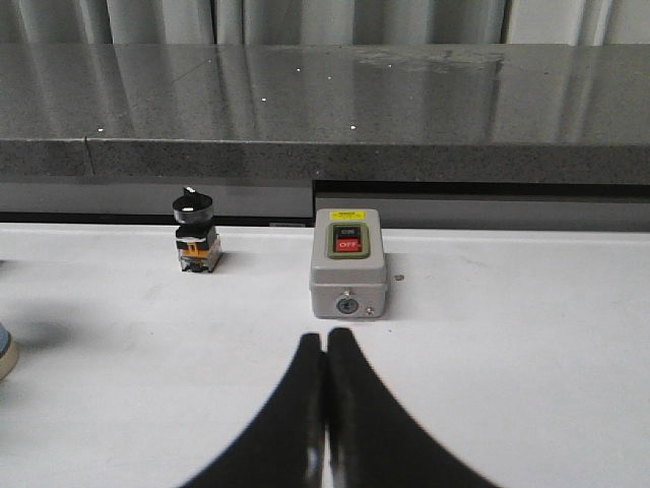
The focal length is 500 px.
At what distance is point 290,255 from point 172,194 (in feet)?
0.495

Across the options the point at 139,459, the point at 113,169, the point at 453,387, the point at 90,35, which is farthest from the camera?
the point at 90,35

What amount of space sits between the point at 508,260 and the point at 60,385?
380mm

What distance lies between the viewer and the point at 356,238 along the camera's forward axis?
40.4 centimetres

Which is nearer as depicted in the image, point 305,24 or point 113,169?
point 113,169

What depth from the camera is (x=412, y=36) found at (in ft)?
3.496

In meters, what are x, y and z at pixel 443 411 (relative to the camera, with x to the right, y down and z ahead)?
(0.076, 0.112, 0.315)

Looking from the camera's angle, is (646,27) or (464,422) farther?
(646,27)

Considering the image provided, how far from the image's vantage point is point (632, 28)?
3.175 feet

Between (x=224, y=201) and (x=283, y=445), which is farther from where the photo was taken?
(x=224, y=201)

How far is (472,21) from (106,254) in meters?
0.881

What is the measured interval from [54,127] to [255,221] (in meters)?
0.229

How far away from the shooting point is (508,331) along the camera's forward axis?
1.247 feet

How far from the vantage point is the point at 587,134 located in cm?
48.9

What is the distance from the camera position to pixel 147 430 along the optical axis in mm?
305

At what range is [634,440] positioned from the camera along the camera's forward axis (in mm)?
294

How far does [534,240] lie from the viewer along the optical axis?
499 millimetres

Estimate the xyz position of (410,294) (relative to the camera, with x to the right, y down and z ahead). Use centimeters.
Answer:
(7.5, 5.3, 42.4)

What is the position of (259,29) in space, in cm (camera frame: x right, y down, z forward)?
(-12.9, -41.9, 104.3)

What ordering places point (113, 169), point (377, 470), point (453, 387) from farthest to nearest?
1. point (113, 169)
2. point (453, 387)
3. point (377, 470)

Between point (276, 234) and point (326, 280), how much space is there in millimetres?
154

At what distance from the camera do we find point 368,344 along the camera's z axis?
370 millimetres

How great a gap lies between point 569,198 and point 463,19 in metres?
0.670
